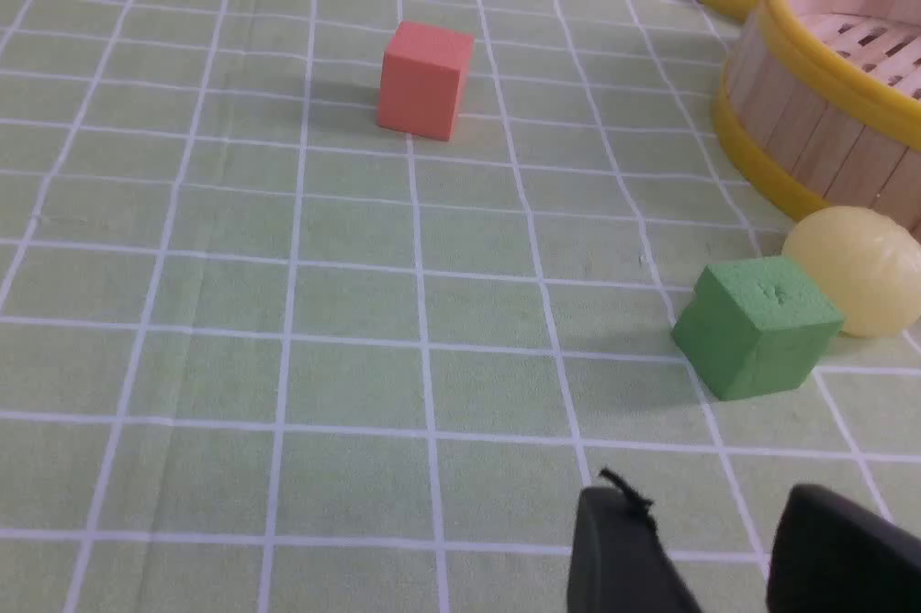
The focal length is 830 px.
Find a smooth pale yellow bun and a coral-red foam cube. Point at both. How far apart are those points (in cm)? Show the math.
Smooth pale yellow bun: at (864, 272), depth ~ 29.8 cm
Coral-red foam cube: at (425, 81), depth ~ 36.4 cm
Offset in the image plane ~ 17.8 cm
Depth offset = 36.4 - 29.8 = 6.6 cm
Straight-line distance = sqrt(offset in the image plane**2 + depth offset**2) = sqrt(17.8**2 + 6.6**2) = 19.0 cm
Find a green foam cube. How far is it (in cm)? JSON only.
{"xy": [758, 326], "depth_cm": 26.5}
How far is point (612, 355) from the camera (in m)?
0.295
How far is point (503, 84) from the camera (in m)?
0.427
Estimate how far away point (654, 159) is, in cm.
39.3
